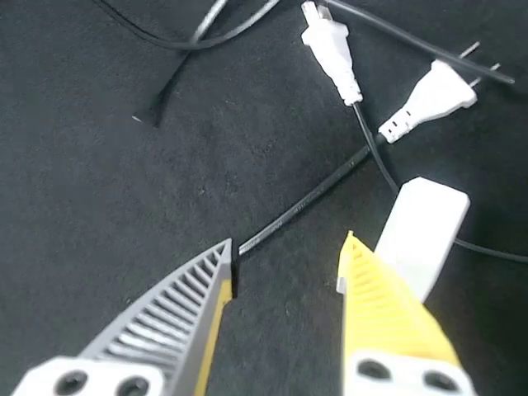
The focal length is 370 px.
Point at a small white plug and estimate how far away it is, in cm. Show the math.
Pixel: (325, 35)
Endpoints: (318, 61), (347, 42)
Apparent size = sqrt((347 - 318)^2 + (61 - 42)^2) = 35 px
True size ≈ 1.6 cm
Distance = focal length * true size / apparent size = 370 * 1.6 / 35 = 16.9 cm
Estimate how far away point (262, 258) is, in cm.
18.9
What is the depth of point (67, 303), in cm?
22.0
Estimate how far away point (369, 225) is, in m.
0.176
